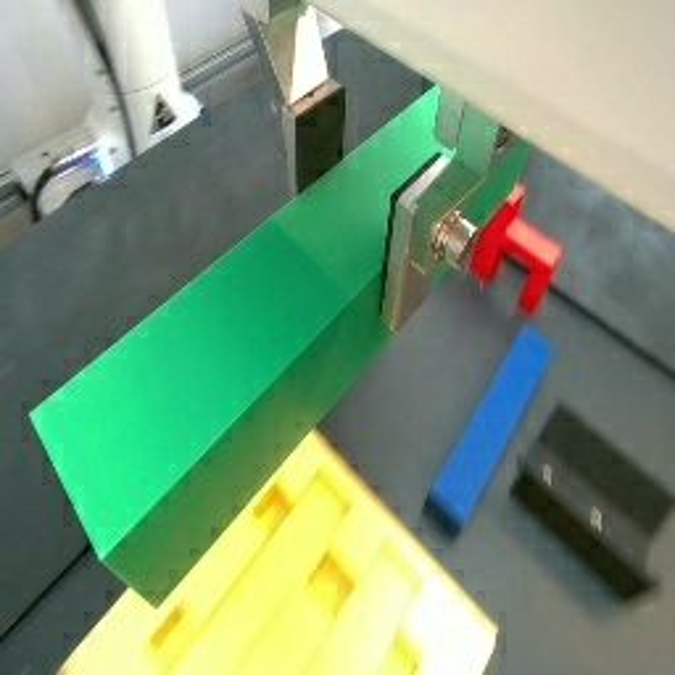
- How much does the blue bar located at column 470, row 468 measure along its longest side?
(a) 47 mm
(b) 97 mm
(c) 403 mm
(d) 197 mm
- d
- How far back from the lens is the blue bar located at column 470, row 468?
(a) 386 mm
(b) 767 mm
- a
